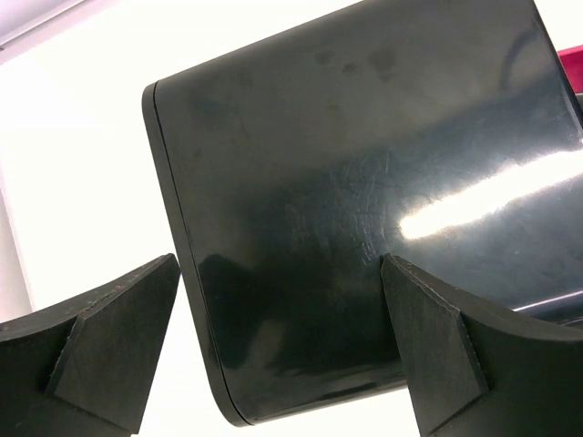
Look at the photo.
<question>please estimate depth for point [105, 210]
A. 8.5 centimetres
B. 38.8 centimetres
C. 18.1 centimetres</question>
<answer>B.</answer>
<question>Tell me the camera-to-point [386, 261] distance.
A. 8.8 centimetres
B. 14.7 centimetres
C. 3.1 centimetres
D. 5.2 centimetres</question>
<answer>B.</answer>
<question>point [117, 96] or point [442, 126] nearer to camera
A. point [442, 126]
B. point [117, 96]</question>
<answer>A.</answer>
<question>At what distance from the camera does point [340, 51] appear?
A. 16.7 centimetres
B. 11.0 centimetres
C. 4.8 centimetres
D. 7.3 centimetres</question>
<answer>A.</answer>
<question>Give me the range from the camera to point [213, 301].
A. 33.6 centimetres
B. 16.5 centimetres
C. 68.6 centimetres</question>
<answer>B.</answer>
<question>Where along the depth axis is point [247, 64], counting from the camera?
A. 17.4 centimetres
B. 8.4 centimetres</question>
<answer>A.</answer>
